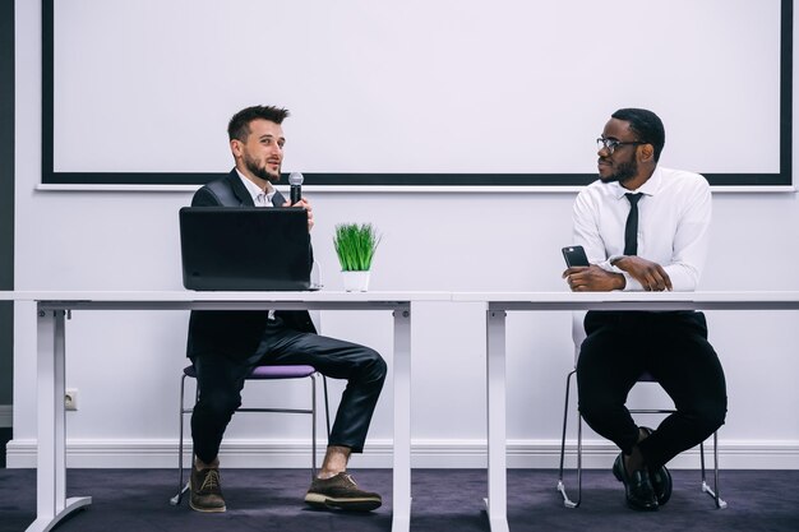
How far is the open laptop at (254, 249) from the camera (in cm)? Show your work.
Edge pixels: (180, 249), (312, 249)
Real size ~ 37.0 cm
Size in pixels = 312 - 180 = 132 px
Focal length ~ 820 px
Depth = focal length * real size / size in pixels = 820 * 37.0 / 132 = 229.8 cm
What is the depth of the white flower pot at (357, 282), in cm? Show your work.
Edge pixels: (342, 280), (370, 280)
Real size ~ 8.4 cm
Size in pixels = 370 - 342 = 28 px
Depth = focal length * real size / size in pixels = 820 * 8.4 / 28 = 246.0 cm
